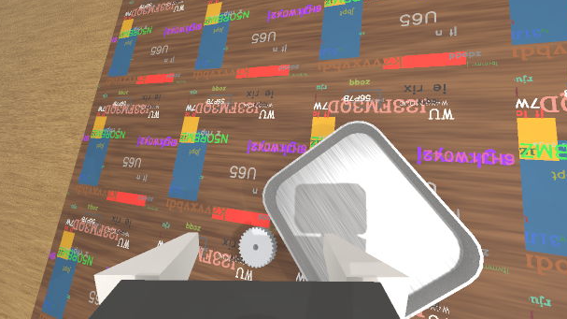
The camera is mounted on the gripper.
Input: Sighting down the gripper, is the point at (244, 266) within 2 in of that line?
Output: no
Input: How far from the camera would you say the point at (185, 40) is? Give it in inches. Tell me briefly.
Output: It's 15.2 in away.
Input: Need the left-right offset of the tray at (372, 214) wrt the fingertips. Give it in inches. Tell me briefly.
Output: Roughly 4.1 in right for the tray.
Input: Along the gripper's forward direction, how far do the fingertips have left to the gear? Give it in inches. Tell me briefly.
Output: 3.6 in.
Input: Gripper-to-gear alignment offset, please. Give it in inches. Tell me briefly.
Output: It needs 0.4 in left and 2.7 in down.
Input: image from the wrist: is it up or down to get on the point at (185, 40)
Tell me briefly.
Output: Up, as the camera sees it.
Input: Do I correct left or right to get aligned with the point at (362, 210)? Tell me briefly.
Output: My answer: right.
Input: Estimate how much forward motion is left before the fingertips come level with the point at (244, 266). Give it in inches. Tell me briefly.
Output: 3.9 in or so.
